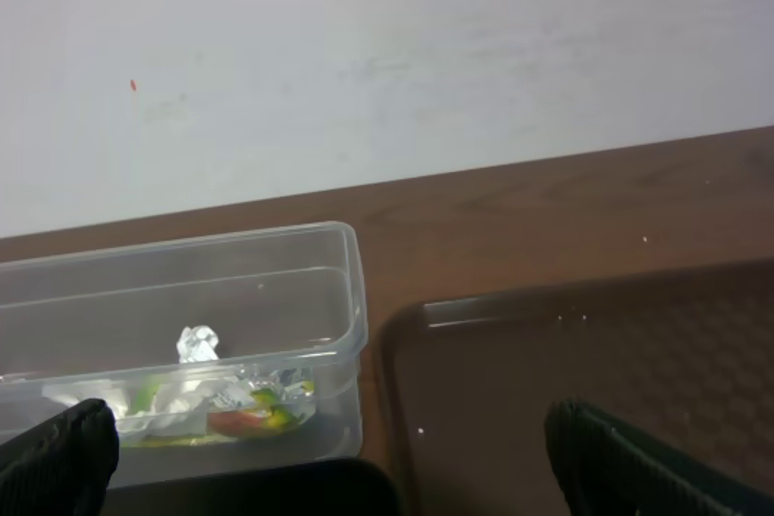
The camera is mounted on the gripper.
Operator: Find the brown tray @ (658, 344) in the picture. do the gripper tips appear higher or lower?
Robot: Lower.
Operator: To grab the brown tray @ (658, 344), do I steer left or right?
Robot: Right.
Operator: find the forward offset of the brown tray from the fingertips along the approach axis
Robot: 18 centimeters.
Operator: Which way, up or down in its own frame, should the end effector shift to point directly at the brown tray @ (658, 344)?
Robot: Down.
